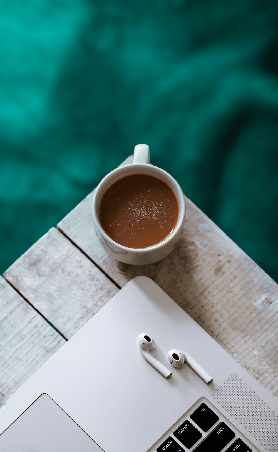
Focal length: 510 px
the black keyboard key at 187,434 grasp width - 2 centimetres
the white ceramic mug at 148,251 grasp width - 7 centimetres
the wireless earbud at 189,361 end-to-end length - 4 centimetres
